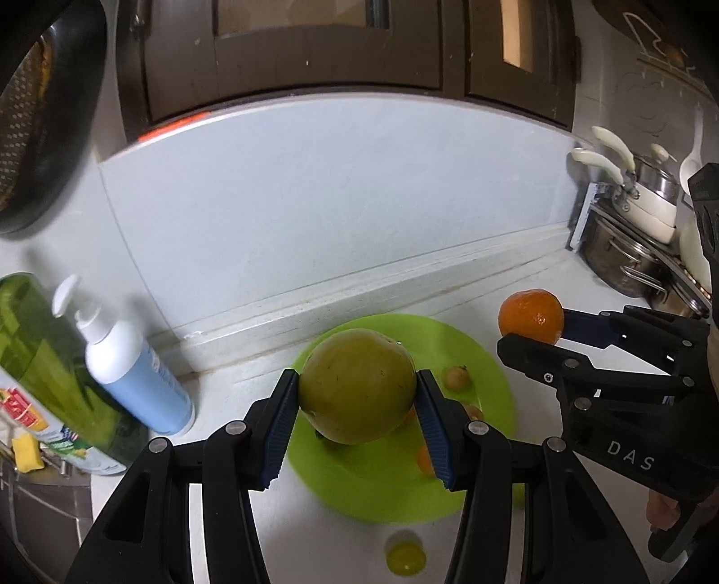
Operator: What distance is the round lime-green plastic plate from the camera at?
Robot: Depth: 10.1 in.
Operator: In terms of depth, which comes first from the camera: the spot at [125, 355] or the large yellow-green fruit?
Robot: The large yellow-green fruit, I think.
Operator: Which is farther from the spot the photo was taken from, the spot at [493, 267] or the spot at [226, 310]?
Robot: the spot at [493, 267]
